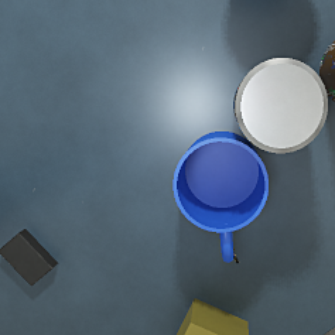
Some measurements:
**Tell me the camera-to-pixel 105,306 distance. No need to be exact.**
53 centimeters

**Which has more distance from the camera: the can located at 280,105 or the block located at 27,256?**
the block

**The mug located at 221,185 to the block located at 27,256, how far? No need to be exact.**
20 centimeters

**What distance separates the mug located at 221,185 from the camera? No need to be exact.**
49 centimeters

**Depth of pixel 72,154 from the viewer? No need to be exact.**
51 centimeters

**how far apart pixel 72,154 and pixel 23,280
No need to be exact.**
14 centimeters

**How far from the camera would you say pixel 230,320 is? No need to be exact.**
50 centimeters

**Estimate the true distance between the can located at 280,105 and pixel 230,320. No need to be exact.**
24 centimeters

